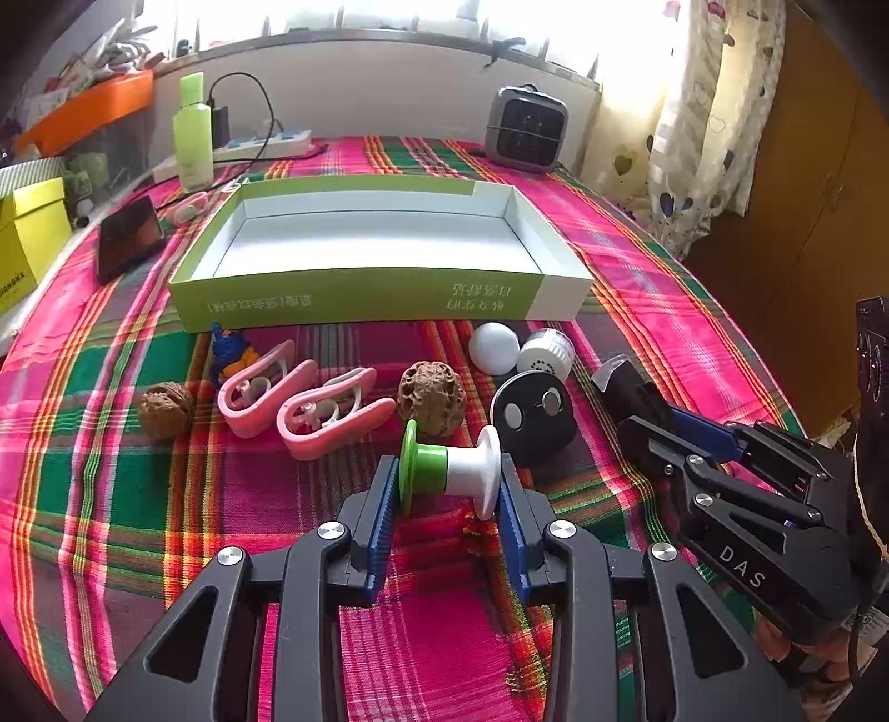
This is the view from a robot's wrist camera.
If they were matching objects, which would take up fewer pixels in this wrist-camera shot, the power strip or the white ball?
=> the power strip
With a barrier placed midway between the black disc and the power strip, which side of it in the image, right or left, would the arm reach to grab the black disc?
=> right
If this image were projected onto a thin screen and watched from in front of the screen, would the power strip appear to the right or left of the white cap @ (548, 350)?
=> left
